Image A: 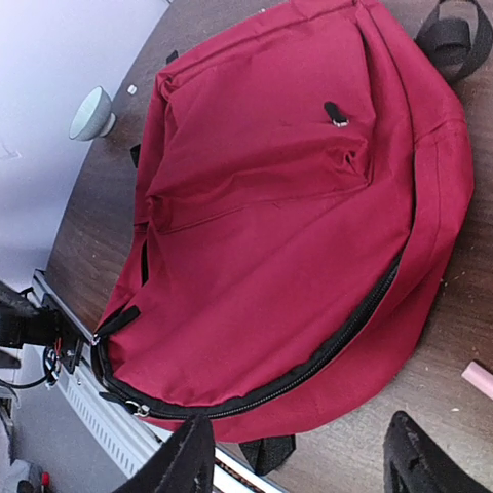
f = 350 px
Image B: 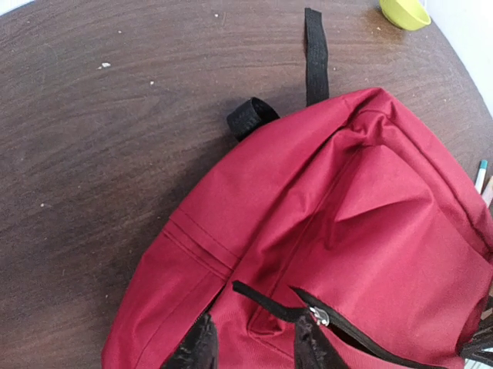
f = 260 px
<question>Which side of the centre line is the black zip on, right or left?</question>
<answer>right</answer>
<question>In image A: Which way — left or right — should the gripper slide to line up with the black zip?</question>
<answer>left</answer>
